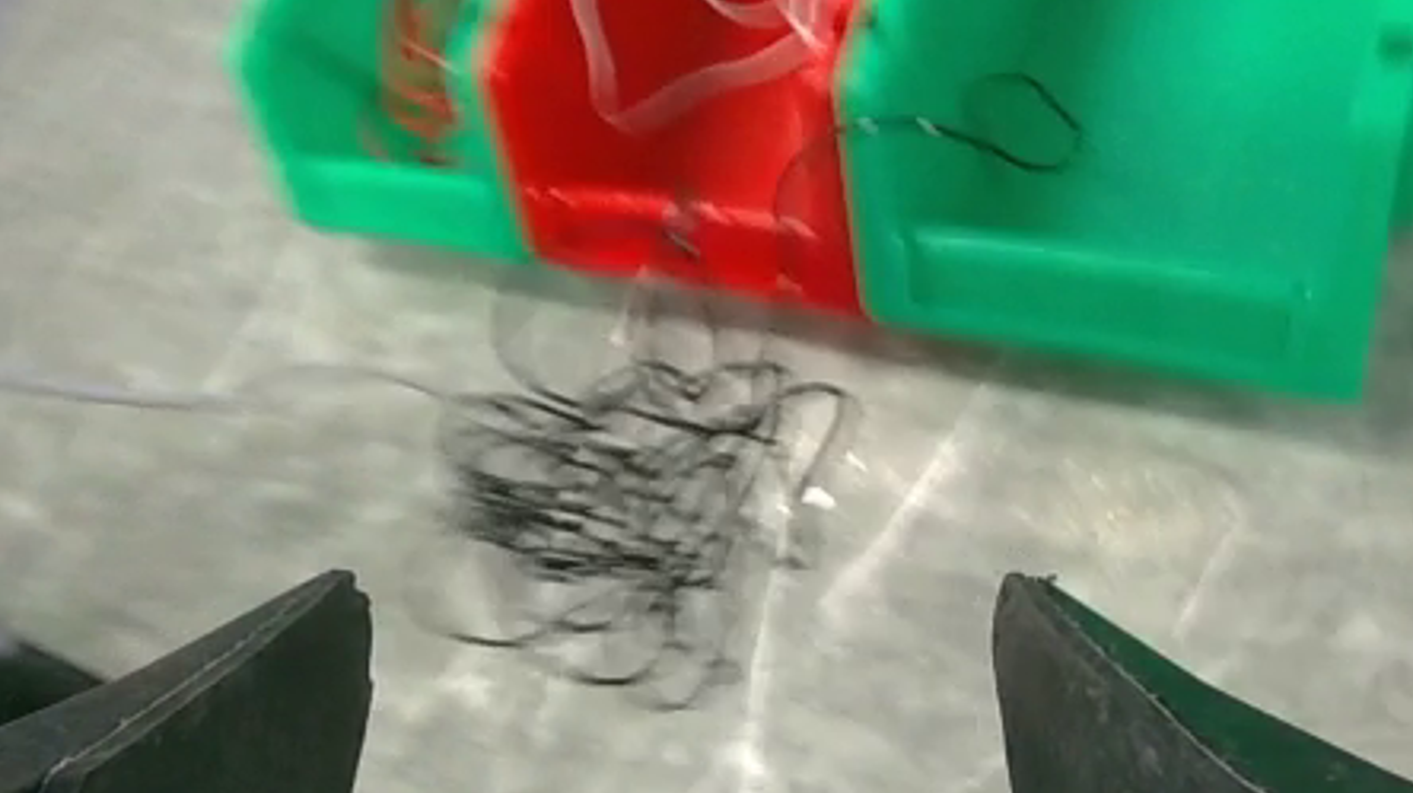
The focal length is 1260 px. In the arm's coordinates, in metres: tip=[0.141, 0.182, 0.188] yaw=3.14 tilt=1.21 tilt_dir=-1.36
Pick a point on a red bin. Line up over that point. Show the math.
Red bin: pixel (638, 202)
Spot straight below the gripper: (1099, 711)
Offset right in the image ≈ -0.109 m
Offset up in the image ≈ 0.145 m
Image right, in the arm's axes = (cos(yaw), sin(yaw)) = (cos(3.14), sin(3.14)) = (-1.000, 0.002)
Image up, in the arm's axes = (-sin(yaw), cos(yaw)) = (-0.002, -1.000)
Move = offset right × image right + offset up × image up = -0.109 × (-1.000, 0.002) + 0.145 × (-0.002, -1.000) = (0.109, -0.145) m
New position = tip + move = (0.141, 0.182) + (0.109, -0.145) = (0.250, 0.037) m
Length of the move = √(0.109² + (-0.145)²) = 0.181 m
Lined up before moving (within 0.02 m)? 0.181 ≥ 0.02, so no
